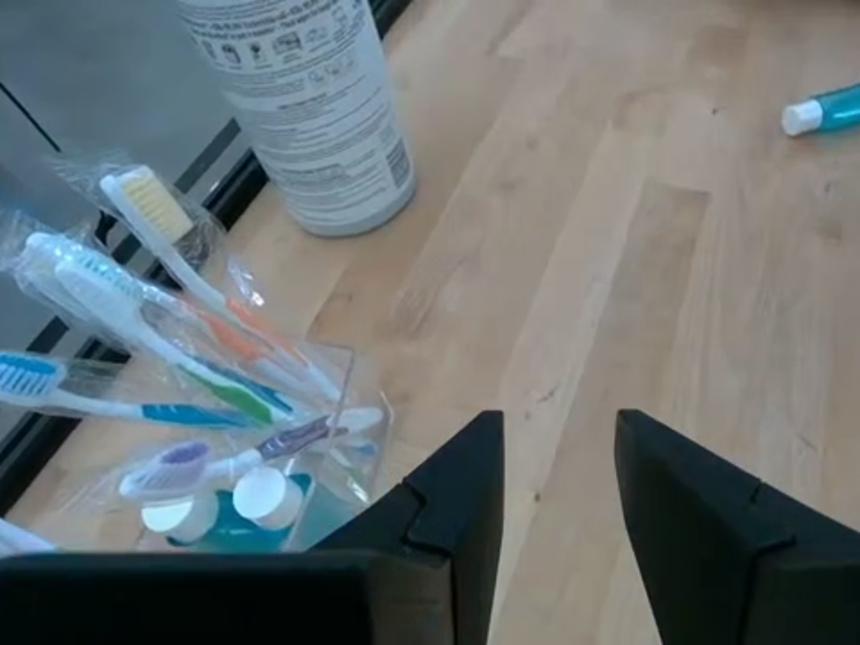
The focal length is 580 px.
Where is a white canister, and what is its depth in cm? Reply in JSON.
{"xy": [292, 51], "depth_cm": 31.1}
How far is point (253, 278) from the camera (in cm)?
42.3
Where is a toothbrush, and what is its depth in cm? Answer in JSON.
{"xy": [101, 287], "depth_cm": 22.7}
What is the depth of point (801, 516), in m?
0.065
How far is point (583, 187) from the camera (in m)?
0.440
